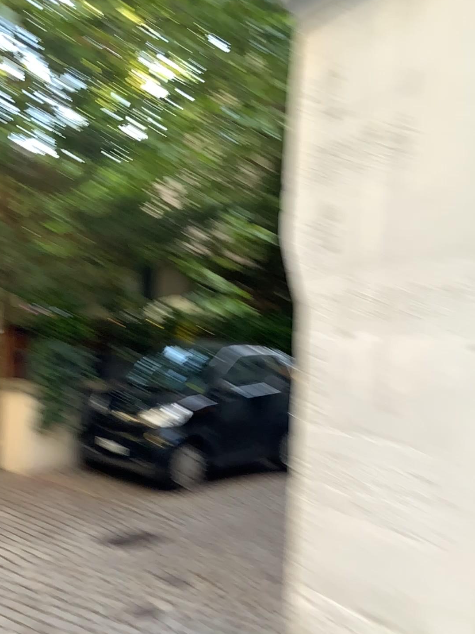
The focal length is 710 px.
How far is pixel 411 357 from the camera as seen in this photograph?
2290 mm

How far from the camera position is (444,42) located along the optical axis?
7.42 ft

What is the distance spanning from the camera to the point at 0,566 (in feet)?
14.4

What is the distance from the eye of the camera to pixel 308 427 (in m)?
2.68

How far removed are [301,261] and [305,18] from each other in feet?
3.20

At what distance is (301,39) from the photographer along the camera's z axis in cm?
287

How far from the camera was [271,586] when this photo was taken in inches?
168

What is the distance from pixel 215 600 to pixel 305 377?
74.6 inches

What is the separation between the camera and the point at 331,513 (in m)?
2.56

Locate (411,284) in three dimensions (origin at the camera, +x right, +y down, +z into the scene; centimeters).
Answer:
(56, -10, 231)

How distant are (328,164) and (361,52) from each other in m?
0.41

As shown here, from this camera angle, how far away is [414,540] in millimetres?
2226

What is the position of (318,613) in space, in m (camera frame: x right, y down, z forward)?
(0.30, 1.09, 2.60)

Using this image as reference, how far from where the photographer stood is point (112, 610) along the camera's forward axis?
12.3 feet

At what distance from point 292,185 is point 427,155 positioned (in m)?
0.71

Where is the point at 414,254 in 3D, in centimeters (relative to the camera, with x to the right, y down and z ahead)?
(57, -20, 231)
